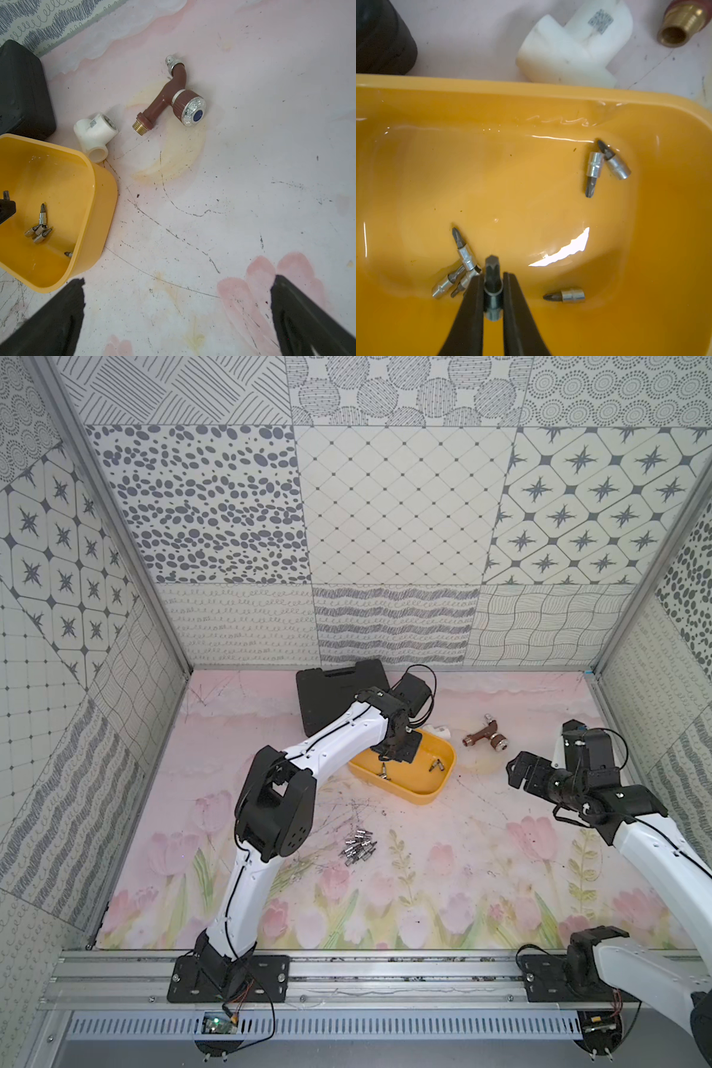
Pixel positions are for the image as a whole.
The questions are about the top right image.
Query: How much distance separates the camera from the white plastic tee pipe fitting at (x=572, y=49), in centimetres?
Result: Depth: 12.5 centimetres.
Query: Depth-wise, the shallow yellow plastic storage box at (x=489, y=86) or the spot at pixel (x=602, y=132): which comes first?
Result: Going with the shallow yellow plastic storage box at (x=489, y=86).
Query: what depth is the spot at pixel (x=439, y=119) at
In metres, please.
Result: Looks like 0.135 metres.
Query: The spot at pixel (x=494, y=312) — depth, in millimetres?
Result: 86 millimetres.
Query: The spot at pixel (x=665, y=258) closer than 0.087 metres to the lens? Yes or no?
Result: No
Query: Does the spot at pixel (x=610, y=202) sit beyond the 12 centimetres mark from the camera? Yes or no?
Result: Yes
